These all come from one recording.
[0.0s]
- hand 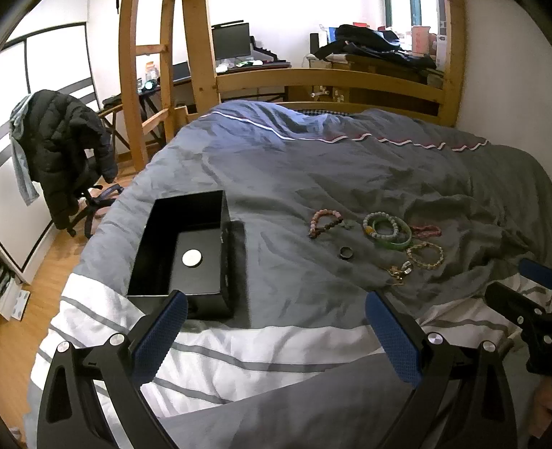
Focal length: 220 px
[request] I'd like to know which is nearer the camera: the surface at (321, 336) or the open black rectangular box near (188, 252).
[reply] It looks like the surface at (321, 336) is nearer.
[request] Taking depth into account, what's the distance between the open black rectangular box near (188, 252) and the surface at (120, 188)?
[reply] About 1.709 metres.
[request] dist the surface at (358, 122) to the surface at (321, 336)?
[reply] About 0.608 metres apart.
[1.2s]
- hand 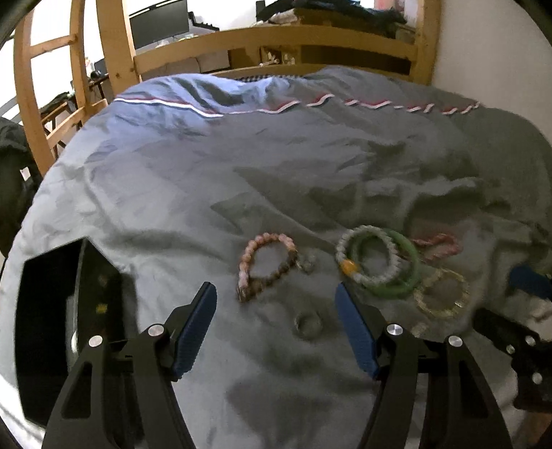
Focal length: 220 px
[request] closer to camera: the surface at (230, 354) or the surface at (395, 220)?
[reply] The surface at (230, 354) is closer to the camera.
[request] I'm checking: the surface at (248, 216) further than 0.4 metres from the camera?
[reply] no
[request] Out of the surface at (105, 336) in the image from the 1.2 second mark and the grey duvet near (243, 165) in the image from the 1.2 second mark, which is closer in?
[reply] Closer: the surface at (105, 336) in the image from the 1.2 second mark
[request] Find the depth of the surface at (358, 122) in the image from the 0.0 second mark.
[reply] That's 0.596 metres.
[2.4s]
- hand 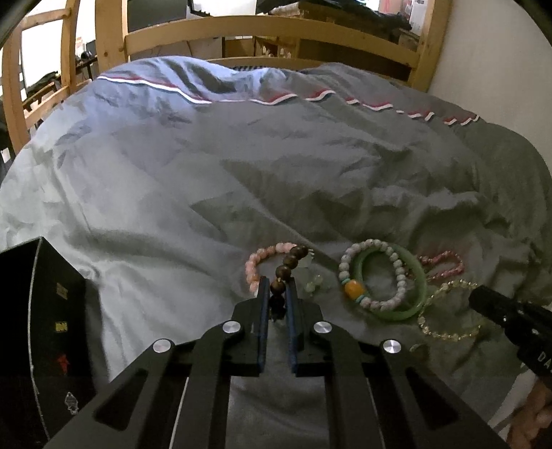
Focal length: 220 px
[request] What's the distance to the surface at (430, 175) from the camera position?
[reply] The surface at (430, 175) sits about 0.234 metres away.
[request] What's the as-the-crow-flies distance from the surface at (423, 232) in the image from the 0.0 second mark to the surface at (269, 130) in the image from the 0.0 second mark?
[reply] I get 0.444 metres.
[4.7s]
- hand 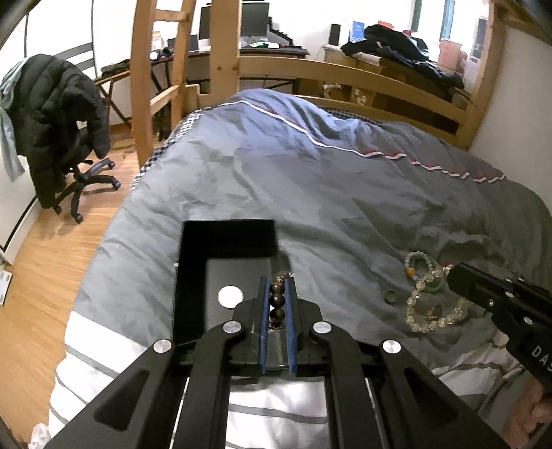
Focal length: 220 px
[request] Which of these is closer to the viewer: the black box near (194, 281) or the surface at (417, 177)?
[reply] The closer one is the black box near (194, 281).
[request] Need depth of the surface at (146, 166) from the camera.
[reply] Its depth is about 0.525 metres.
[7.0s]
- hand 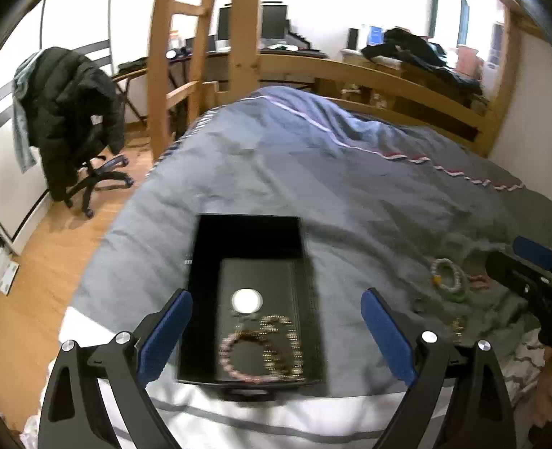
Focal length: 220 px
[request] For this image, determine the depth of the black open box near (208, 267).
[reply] That's 0.256 metres.
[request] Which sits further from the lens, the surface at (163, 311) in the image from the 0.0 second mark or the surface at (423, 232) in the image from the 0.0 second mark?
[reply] The surface at (423, 232) in the image from the 0.0 second mark.
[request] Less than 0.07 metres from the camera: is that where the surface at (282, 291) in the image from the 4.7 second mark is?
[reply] no
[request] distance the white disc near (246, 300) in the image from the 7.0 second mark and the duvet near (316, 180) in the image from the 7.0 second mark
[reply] Approximately 0.220 metres.
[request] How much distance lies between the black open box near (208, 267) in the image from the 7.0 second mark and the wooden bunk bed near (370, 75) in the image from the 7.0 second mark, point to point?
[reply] Estimated: 0.771 metres.
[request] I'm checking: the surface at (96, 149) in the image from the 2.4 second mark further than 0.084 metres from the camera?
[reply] yes
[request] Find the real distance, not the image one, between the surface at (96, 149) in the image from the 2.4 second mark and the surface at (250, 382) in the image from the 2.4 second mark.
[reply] Best guess: 0.285 metres.
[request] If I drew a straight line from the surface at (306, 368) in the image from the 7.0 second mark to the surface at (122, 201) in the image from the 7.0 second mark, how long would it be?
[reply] About 1.412 metres.
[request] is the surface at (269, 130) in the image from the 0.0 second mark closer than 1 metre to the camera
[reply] yes
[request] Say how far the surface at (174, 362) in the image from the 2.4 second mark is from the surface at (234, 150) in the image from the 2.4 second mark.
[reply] That's roughly 0.210 metres.
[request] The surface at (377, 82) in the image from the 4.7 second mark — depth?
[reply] Around 0.630 metres.
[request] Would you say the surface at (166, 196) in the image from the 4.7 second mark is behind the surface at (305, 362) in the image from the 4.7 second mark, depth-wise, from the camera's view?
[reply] yes
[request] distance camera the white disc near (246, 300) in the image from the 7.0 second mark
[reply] It's roughly 0.244 metres from the lens.
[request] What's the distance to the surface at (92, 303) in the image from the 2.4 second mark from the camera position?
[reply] 0.126 metres or so.
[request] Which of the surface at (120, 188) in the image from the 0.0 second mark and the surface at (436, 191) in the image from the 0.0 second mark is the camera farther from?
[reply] The surface at (120, 188) in the image from the 0.0 second mark.
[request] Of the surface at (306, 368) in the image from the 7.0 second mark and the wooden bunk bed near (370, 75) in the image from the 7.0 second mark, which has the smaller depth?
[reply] Closer: the surface at (306, 368) in the image from the 7.0 second mark
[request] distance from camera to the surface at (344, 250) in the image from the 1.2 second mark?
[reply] The depth is 0.198 metres.
